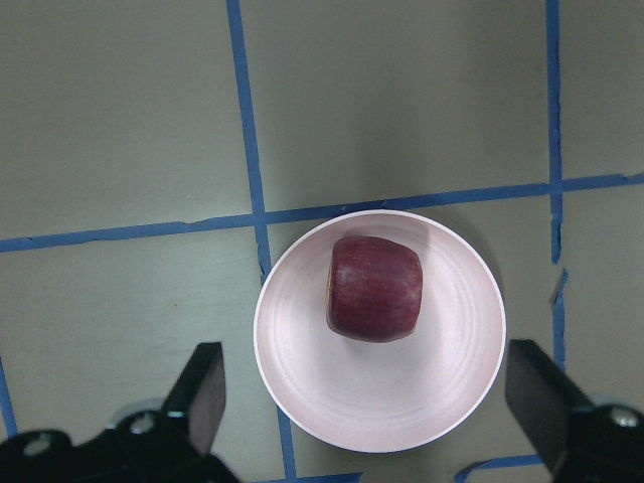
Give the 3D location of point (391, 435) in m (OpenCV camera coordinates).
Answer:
(0.051, 0.162, 0.391)

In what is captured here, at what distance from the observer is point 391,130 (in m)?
0.37

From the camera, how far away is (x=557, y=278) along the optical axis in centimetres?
38.8

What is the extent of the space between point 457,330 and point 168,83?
0.997 ft

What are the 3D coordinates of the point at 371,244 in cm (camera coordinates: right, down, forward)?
(2.9, 0.3, 33.0)

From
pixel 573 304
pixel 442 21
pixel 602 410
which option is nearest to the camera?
pixel 602 410

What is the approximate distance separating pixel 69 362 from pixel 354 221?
27.2cm

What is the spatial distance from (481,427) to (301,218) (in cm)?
23.9

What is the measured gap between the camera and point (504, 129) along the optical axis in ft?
1.21

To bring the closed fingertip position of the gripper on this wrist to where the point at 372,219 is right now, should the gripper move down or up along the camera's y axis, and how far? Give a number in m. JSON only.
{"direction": "up", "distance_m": 0.054}

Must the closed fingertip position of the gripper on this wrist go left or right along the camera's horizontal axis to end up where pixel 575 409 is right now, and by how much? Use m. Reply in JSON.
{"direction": "right", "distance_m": 0.045}

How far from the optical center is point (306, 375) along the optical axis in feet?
1.29

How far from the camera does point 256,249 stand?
0.39 meters

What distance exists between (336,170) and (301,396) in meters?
0.19

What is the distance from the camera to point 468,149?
1.221ft

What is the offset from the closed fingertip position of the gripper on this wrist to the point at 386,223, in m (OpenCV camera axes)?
(0.033, -0.051, 0.205)

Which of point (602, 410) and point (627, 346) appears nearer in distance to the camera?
point (602, 410)

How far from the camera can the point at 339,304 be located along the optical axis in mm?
315

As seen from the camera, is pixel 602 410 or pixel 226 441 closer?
pixel 602 410

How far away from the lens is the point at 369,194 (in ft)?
1.24

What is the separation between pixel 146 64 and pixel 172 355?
0.24 m

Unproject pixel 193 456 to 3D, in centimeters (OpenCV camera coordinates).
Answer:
(-2.4, 3.8, 8.2)

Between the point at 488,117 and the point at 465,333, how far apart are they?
17.5 centimetres

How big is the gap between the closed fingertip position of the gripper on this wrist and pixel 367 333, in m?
0.17

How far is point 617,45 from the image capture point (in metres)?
0.36

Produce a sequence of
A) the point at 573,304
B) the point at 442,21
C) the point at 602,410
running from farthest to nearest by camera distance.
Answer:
the point at 573,304, the point at 442,21, the point at 602,410

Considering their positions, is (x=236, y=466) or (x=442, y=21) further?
(x=236, y=466)
